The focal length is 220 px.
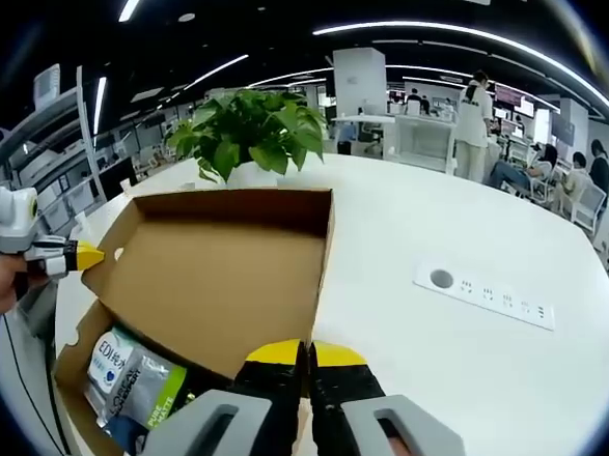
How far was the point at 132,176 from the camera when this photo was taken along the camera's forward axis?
5.972ft

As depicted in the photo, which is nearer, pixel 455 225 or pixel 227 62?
pixel 455 225

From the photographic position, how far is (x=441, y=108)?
422.3 centimetres

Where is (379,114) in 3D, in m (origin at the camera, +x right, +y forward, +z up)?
(1.780, 4.557, 2.756)

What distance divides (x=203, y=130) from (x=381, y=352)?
0.52 m

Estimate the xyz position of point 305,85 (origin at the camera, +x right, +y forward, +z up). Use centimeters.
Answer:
(2.3, 500.8, 385.7)

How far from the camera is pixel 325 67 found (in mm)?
4515

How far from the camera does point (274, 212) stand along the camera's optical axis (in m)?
0.21

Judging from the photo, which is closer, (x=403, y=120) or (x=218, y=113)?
(x=218, y=113)

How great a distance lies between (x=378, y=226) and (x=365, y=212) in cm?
6.1

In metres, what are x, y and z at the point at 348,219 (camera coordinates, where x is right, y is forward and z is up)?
(0.093, 0.464, 0.019)

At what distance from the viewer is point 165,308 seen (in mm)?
168

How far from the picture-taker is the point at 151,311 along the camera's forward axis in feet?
0.55

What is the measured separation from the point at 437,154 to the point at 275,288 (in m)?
1.64

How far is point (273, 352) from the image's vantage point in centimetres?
9.1

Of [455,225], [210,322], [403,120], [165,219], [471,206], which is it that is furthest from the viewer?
[403,120]

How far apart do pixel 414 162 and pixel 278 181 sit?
1.24 meters

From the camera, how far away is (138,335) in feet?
0.51

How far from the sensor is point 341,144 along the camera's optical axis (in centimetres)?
381.4

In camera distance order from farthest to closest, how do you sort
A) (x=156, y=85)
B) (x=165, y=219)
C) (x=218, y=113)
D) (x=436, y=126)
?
(x=156, y=85), (x=436, y=126), (x=218, y=113), (x=165, y=219)

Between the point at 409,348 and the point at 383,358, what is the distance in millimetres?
35

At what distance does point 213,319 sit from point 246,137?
0.38 metres

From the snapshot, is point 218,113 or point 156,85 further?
point 156,85
